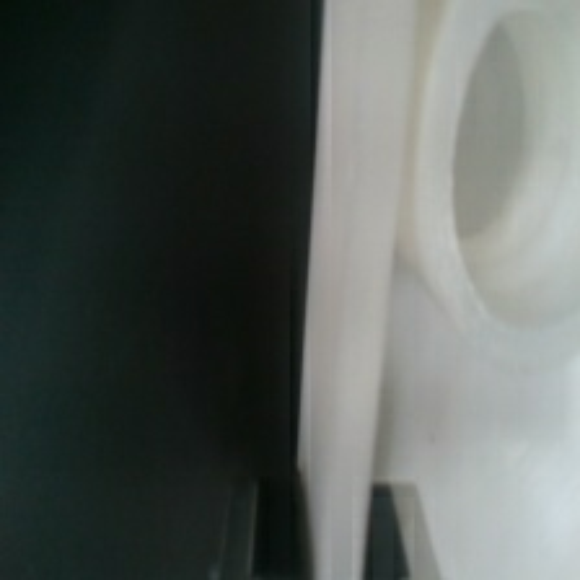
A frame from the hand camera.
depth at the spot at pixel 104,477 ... 97 mm
